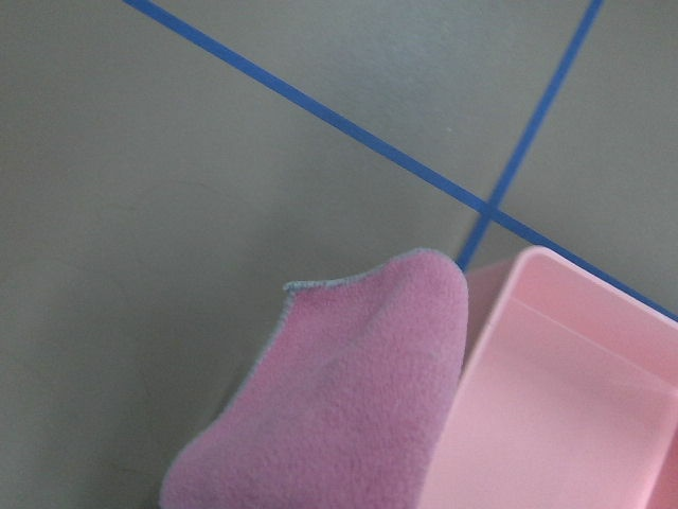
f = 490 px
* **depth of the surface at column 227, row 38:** 36.1 cm
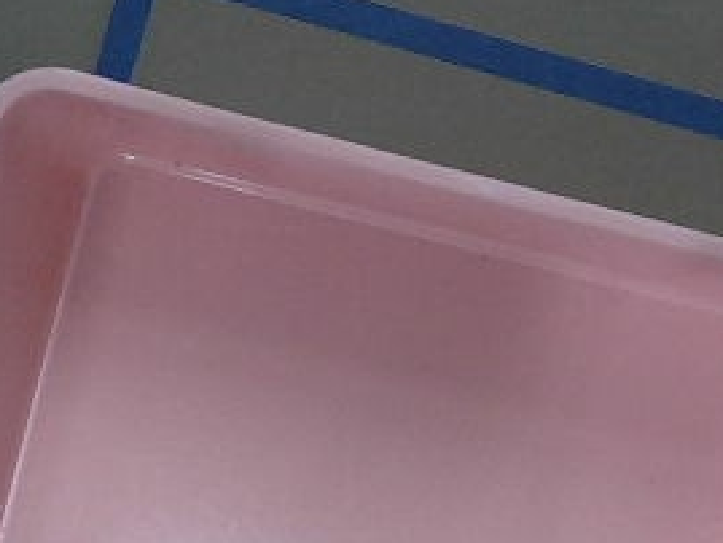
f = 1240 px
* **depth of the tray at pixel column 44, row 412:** 32.6 cm
